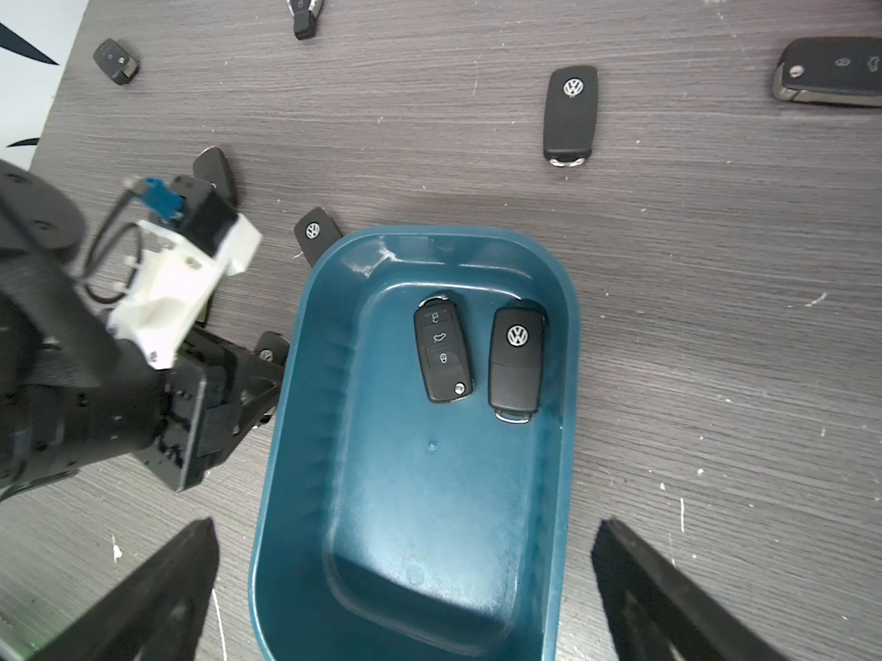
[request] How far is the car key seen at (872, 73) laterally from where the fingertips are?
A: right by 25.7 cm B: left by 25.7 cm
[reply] A: right by 25.7 cm
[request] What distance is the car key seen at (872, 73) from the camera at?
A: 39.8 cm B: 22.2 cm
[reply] B: 22.2 cm
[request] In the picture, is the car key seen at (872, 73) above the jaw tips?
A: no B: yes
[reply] B: yes
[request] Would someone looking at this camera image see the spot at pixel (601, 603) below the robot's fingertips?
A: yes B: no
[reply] A: yes
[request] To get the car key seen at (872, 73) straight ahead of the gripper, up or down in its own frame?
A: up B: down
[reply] A: up
